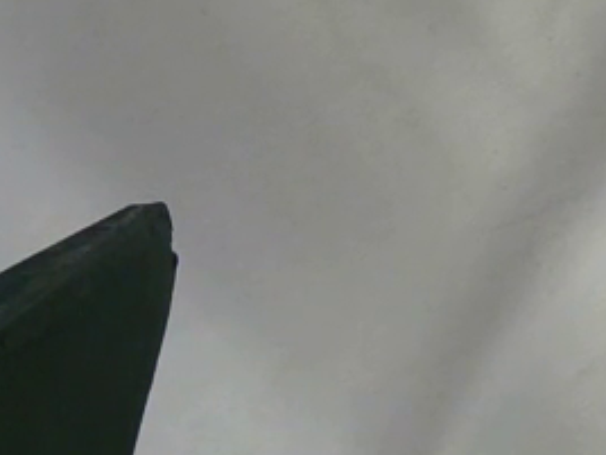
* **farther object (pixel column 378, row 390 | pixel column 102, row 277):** pixel column 378, row 390
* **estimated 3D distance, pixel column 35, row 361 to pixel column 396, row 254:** 6.0 inches
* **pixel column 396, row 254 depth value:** 10.0 inches
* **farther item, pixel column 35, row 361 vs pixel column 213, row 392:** pixel column 213, row 392
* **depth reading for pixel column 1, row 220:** 11.1 inches
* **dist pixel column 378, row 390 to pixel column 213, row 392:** 1.9 inches
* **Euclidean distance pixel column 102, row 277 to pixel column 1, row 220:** 6.4 inches
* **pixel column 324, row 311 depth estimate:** 10.6 inches
